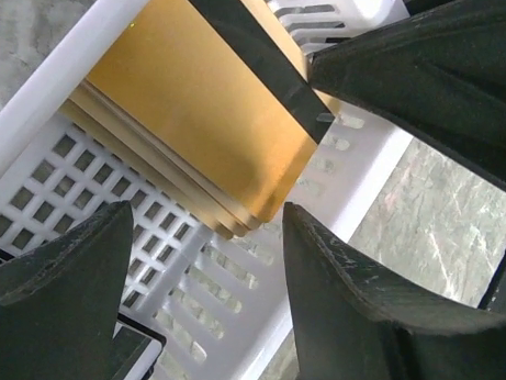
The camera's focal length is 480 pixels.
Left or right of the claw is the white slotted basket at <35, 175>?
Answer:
left
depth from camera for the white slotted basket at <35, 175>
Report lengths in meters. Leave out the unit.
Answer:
0.140
